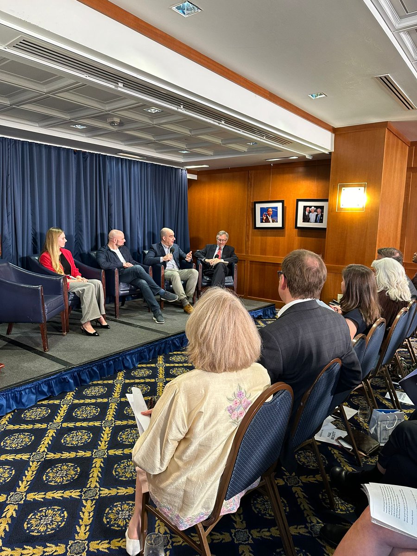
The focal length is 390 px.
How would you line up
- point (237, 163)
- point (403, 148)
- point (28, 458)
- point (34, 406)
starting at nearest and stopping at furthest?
point (28, 458), point (34, 406), point (403, 148), point (237, 163)

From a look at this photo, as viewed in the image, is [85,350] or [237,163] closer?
[85,350]

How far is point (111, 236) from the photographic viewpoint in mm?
5836

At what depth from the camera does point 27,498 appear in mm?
2092

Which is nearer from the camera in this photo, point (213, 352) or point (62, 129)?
point (213, 352)

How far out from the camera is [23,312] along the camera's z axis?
3898 mm

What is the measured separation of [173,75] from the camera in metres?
3.24

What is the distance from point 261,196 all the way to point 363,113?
2.66 meters

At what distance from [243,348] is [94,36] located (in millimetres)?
2401

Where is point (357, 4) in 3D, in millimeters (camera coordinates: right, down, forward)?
(988, -1815, 2615)

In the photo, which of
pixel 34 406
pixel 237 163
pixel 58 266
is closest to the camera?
pixel 34 406

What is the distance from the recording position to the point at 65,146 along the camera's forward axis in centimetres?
591

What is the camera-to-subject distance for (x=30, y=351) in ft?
12.8

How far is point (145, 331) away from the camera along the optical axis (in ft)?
15.7

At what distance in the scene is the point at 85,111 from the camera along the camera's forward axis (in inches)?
173

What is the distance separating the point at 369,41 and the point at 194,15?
1.41 meters

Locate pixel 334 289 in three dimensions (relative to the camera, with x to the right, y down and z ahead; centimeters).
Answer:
(193, 17, 604)

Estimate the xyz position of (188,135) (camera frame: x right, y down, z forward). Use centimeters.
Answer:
(-27, -195, 539)

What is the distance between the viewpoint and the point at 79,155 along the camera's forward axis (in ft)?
20.3

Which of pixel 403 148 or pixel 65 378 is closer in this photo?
pixel 65 378

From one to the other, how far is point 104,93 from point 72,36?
52.3 inches

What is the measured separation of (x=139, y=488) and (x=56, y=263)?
3.73m

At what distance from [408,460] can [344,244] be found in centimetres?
458
